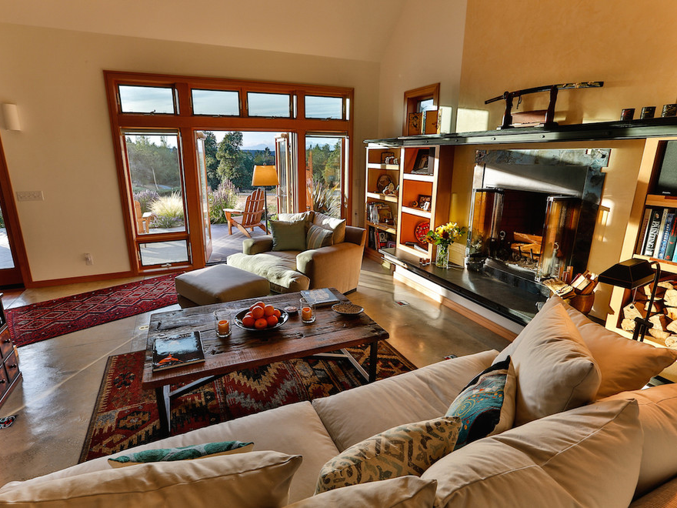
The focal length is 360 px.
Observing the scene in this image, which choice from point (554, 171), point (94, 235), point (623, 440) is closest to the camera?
point (623, 440)

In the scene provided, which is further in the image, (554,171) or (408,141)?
(408,141)

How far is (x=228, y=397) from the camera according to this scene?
2.39m

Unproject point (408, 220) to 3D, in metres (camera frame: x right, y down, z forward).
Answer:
(0.92, -0.44, 4.81)

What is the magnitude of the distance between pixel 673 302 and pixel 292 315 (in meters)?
2.53

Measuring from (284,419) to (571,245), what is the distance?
8.84 ft

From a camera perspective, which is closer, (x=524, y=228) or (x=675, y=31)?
(x=675, y=31)

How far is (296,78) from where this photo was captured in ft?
16.5

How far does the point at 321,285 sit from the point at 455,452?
2779 millimetres

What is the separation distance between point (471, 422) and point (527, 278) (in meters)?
2.59

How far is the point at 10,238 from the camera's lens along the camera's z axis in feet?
13.7

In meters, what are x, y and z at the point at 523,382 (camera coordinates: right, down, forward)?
(0.64, 0.45, 1.29)

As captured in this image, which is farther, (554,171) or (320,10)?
(320,10)

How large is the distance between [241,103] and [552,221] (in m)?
3.95

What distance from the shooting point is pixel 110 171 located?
14.4 feet

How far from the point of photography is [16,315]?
352cm

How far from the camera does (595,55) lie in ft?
8.89

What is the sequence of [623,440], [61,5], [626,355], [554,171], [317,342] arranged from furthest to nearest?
[61,5] → [554,171] → [317,342] → [626,355] → [623,440]

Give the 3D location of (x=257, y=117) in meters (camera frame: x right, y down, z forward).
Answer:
(-1.13, -1.89, 4.97)

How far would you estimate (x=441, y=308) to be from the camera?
3.91 metres

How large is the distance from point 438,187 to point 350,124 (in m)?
2.10

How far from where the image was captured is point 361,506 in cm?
70

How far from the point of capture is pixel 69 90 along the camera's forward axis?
13.2ft
